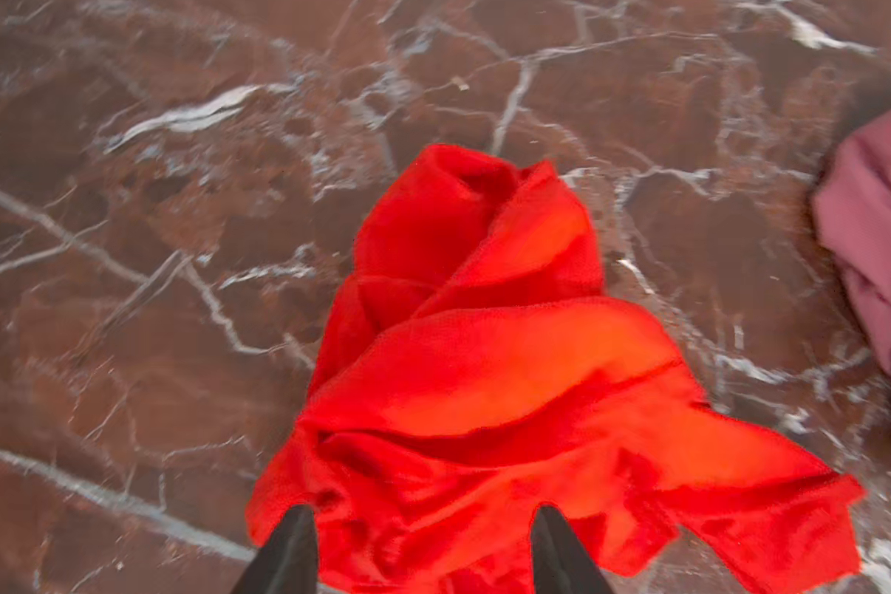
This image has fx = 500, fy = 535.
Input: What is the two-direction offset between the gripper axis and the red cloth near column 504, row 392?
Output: 0.031 meters to the right, 0.047 meters down
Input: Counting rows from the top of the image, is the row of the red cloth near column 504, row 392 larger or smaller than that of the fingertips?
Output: smaller
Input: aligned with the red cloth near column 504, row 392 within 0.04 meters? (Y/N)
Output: N
